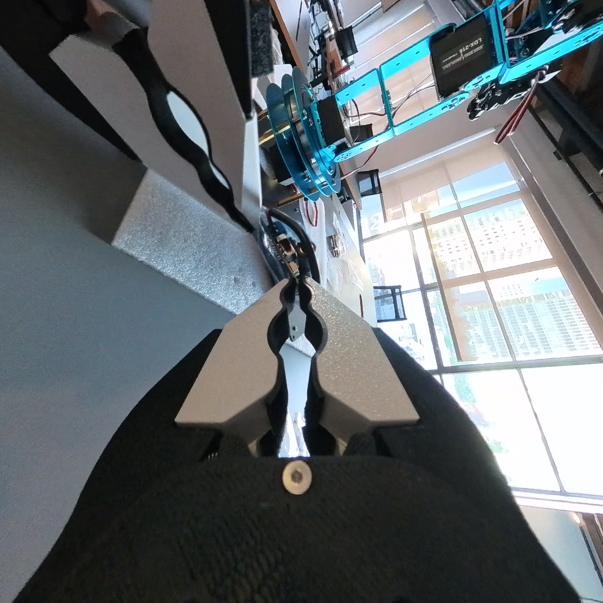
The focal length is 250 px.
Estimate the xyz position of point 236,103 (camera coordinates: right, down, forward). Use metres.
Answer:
(-0.027, -0.081, 0.104)

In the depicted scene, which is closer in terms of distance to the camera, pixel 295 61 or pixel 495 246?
pixel 295 61

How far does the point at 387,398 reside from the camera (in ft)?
0.230

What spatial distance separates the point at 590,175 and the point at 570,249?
968 millimetres

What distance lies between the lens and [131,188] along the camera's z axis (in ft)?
0.506

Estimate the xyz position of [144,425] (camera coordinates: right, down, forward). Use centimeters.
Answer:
(-3.9, 3.1, 6.4)

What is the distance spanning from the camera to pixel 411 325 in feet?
11.945

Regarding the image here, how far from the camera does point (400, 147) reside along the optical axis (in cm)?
481.0

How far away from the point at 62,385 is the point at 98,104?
0.118 metres

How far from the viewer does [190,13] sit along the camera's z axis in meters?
0.084

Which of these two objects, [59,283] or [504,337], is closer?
[59,283]

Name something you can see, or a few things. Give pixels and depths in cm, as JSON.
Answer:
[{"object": "turquoise metal robot-arm kit", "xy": [388, 107], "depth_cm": 23.9}]

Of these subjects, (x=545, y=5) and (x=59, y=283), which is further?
(x=545, y=5)

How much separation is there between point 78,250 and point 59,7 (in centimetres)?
8.7

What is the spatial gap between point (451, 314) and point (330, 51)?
386.9cm

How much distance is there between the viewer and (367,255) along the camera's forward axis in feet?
14.867

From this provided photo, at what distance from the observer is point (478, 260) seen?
3.582 m

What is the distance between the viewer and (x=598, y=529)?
78.29 inches
